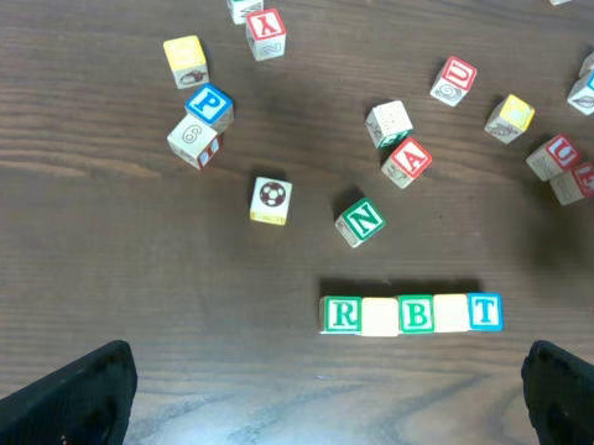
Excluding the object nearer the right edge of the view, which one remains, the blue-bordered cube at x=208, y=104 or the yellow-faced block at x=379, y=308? the blue-bordered cube
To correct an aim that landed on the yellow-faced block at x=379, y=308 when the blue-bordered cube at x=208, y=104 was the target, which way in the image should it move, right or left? left
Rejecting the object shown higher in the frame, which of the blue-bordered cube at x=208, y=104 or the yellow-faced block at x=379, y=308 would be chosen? the yellow-faced block
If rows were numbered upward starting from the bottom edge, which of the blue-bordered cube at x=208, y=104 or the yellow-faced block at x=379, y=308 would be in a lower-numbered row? the yellow-faced block
